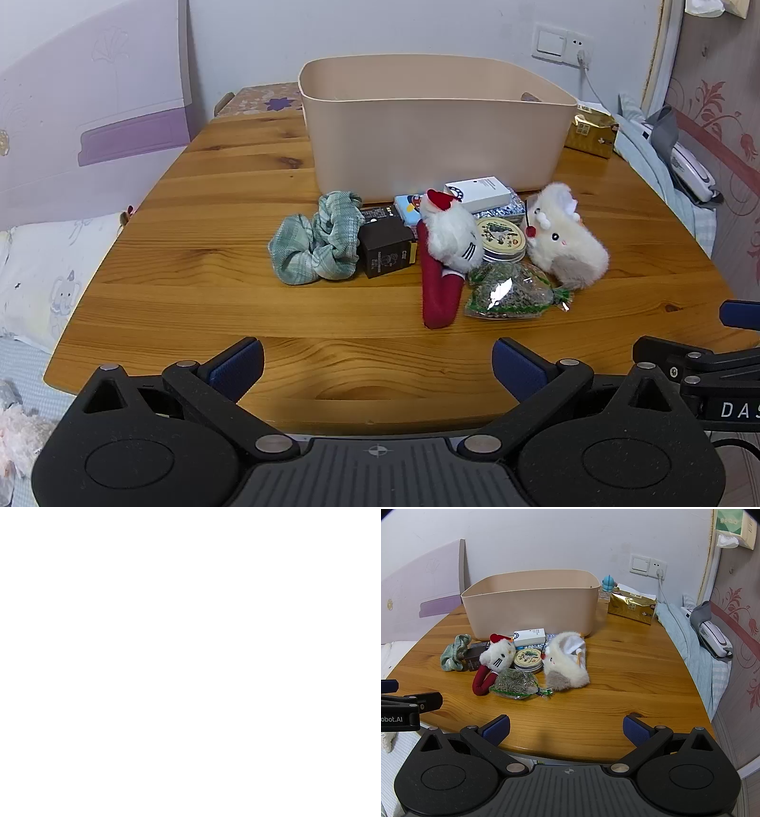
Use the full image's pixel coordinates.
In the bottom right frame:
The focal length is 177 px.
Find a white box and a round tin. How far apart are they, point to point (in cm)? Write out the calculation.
White box: at (530, 636), depth ≈ 31.5 cm
Round tin: at (528, 658), depth ≈ 29.5 cm
Gap across the image ≈ 4.4 cm
Depth gap = 31.5 − 29.5 = 2.0 cm
Straight-line distance = √(gap across the image² + depth gap²) = √(4.4² + 2.0²) = 4.8 cm
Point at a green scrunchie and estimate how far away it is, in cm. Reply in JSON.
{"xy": [454, 656], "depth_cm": 27.1}
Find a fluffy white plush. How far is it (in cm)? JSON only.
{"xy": [566, 663], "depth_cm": 25.9}
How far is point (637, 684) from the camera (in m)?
0.287
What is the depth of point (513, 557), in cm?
64.0
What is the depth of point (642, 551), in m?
0.573
